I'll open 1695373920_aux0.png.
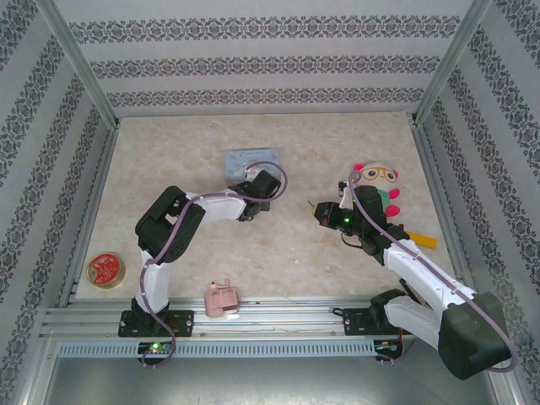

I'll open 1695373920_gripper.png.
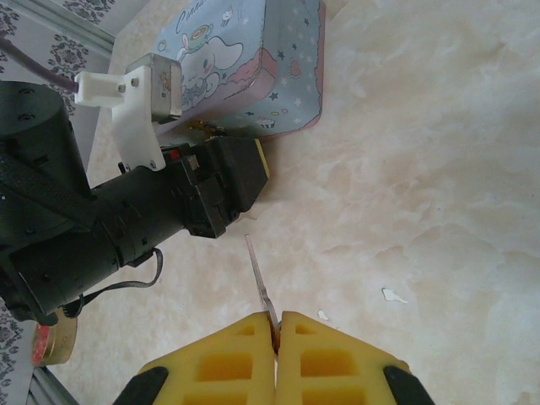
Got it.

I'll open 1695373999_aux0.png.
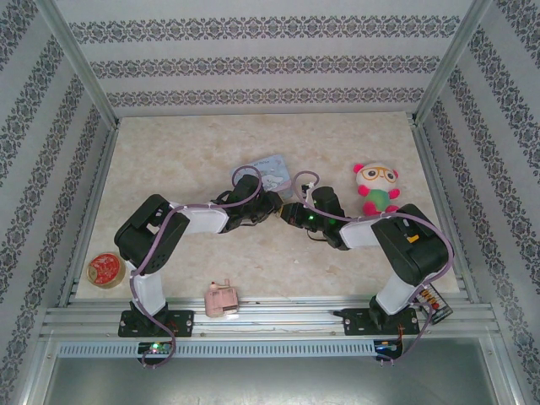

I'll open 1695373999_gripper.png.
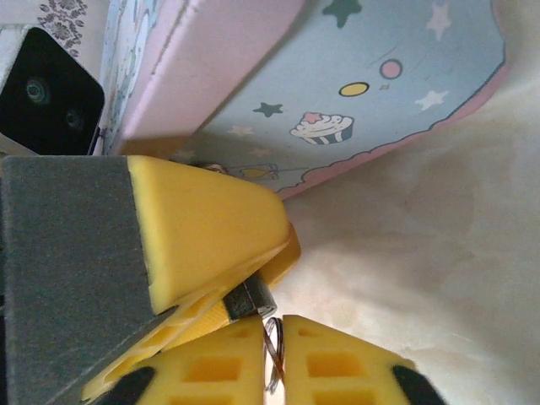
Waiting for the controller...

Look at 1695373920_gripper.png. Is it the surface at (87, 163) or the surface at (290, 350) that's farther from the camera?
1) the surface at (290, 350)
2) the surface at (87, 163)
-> 2) the surface at (87, 163)
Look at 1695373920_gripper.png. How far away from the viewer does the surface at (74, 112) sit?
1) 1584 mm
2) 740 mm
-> 2) 740 mm
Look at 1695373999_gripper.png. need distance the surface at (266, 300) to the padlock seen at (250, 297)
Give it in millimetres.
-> 6 mm
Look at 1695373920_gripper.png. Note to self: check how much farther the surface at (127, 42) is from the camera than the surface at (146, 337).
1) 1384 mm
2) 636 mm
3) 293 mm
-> 3) 293 mm
